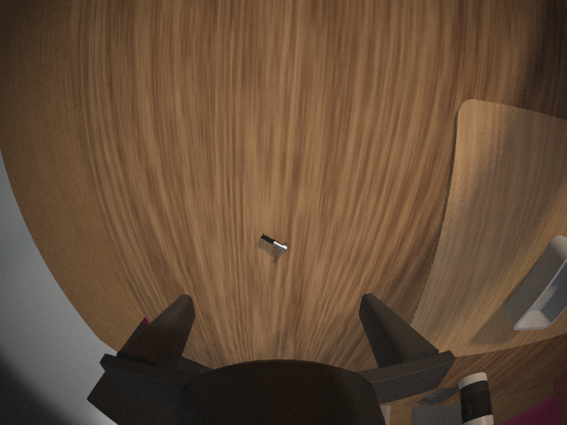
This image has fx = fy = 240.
Please determine how far apart the card at (438, 396) and the bottle at (474, 399) are.
0.102 m.
Please determine how far apart the bolt at (275, 243) and point (185, 42) are.
0.163 m.
Please determine how far apart point (64, 140) and the tray at (539, 287) are.
1.985 m.
